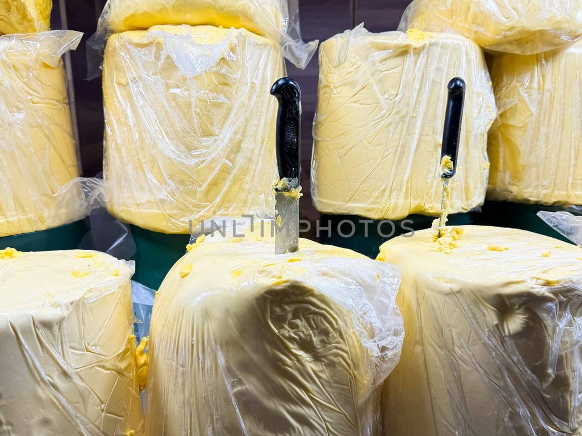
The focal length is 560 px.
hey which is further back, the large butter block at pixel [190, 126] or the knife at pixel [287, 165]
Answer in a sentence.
The large butter block is the more distant one.
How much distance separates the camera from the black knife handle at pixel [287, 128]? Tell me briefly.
Maybe 59.5 cm.
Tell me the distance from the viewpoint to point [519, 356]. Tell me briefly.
Maybe 59.8 cm.
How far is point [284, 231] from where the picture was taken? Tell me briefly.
Around 61.3 cm.
